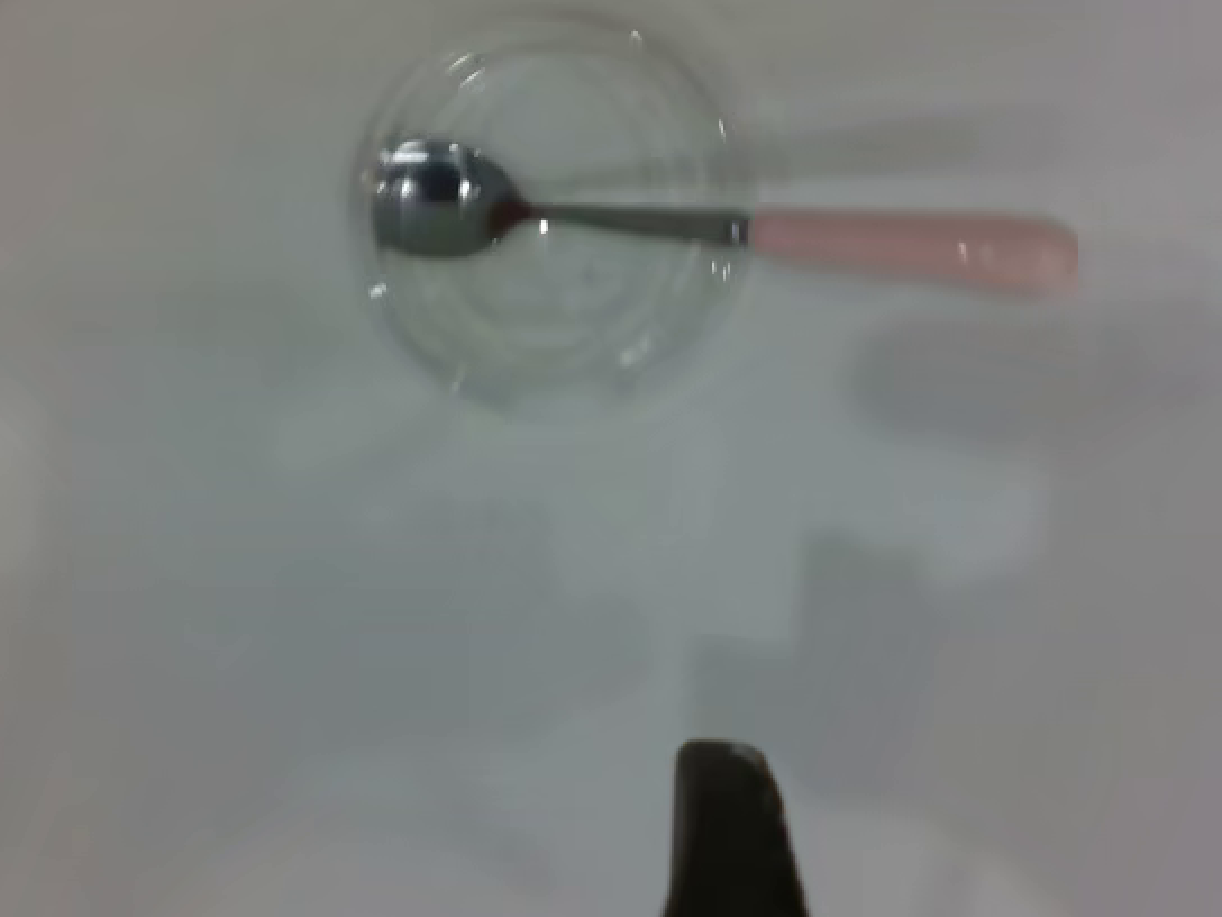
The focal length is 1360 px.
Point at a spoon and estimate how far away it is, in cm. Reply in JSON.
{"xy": [445, 201], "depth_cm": 31.2}
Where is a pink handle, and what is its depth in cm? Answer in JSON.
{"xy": [980, 250], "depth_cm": 26.1}
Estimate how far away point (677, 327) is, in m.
0.30
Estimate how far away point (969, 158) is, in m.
0.29
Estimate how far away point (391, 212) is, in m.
0.31
